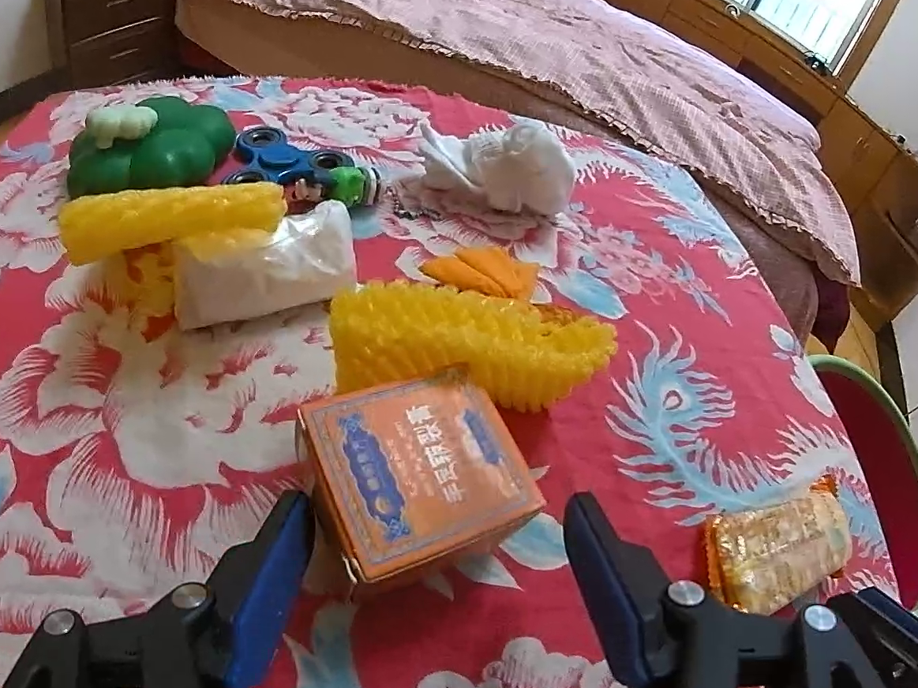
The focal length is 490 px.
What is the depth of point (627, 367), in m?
0.21
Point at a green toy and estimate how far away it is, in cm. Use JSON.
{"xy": [185, 142], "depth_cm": 19.1}
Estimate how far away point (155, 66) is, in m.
1.16
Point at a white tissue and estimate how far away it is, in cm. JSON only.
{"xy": [229, 278], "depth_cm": 15.3}
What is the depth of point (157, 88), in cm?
26.6
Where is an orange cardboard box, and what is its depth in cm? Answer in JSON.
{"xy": [421, 477], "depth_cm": 10.8}
